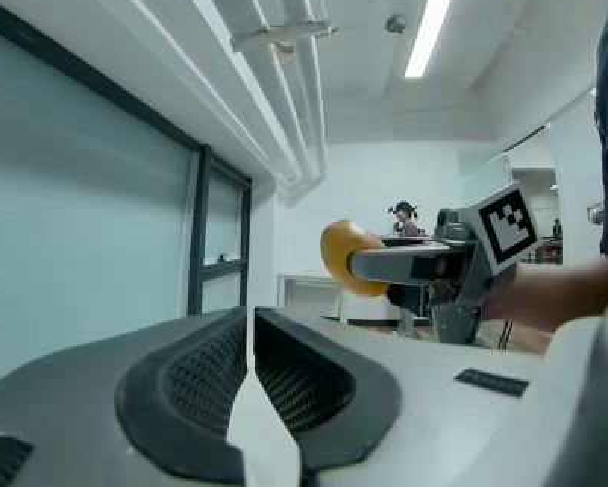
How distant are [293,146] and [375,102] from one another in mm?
2114

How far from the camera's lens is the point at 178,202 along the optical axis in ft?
4.18

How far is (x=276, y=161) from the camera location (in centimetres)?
245.7

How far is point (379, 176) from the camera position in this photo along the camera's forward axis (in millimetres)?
3208

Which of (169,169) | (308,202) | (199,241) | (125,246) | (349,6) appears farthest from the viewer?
(308,202)

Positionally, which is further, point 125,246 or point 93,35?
point 125,246

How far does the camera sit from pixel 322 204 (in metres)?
3.30

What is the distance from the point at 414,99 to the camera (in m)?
3.12

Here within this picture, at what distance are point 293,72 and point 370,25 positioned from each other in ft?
3.75

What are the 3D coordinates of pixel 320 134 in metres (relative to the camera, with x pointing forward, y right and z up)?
(1.823, 0.170, 0.917)

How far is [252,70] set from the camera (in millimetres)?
950

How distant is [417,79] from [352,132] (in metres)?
1.32

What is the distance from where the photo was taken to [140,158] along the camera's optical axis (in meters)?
0.91

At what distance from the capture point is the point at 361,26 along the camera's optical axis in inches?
73.74

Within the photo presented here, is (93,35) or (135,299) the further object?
(135,299)

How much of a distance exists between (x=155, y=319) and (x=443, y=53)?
4154 millimetres

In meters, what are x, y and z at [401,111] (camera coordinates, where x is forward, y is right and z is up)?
(3.153, 1.591, 1.946)

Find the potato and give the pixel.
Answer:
(338, 245)
